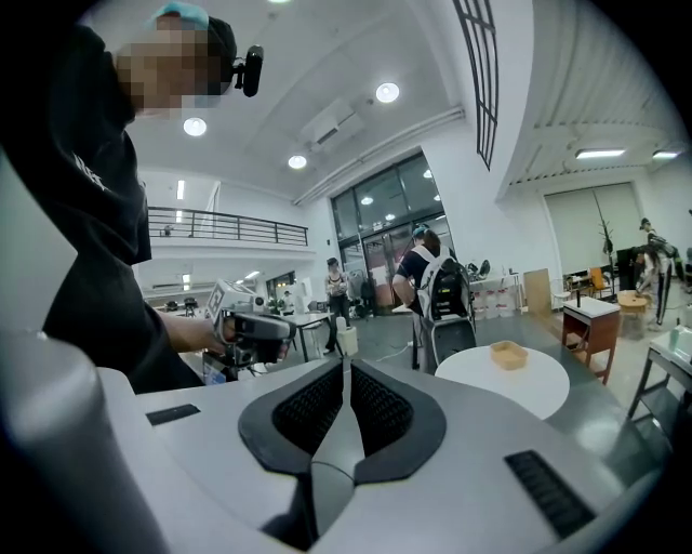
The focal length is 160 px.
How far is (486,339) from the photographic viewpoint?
187.1cm

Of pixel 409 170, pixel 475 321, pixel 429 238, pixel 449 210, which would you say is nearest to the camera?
pixel 429 238

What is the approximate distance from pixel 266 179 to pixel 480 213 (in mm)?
6430

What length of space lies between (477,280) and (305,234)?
5736 mm

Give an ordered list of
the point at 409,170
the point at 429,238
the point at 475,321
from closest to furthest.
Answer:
1. the point at 429,238
2. the point at 475,321
3. the point at 409,170

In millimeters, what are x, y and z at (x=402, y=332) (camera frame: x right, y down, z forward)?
(1085, 1011, 3004)

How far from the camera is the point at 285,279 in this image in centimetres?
735.5

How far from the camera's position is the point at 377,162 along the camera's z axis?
4.215 m

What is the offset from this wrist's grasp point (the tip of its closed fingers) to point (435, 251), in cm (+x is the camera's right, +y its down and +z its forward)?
(66.9, -27.0, 102.4)

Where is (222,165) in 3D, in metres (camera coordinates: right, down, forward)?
(-3.715, -3.452, 3.575)

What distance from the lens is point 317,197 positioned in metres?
5.815

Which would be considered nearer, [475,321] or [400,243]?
[475,321]

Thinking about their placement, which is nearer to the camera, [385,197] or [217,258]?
[217,258]

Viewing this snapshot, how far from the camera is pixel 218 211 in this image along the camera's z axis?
3865mm

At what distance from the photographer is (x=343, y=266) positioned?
5781mm

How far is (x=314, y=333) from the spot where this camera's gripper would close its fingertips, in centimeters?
325.6

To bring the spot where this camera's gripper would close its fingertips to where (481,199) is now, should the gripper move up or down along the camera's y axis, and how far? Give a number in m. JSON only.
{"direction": "up", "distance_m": 1.852}

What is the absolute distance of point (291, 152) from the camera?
4.215 metres

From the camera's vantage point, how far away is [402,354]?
6.972 ft

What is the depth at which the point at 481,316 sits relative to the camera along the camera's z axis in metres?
2.636

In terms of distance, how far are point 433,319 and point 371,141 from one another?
5230 millimetres

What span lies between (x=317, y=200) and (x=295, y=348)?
17.302 feet

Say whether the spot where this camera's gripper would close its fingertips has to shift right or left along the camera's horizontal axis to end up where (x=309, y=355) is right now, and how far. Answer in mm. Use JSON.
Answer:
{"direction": "left", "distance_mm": 644}

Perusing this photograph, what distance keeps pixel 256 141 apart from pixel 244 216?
89.09 inches

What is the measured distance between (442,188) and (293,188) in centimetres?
522.0

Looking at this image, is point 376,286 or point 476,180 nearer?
point 476,180

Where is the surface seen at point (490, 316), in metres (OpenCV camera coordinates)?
(2.775, 0.694, 2.531)
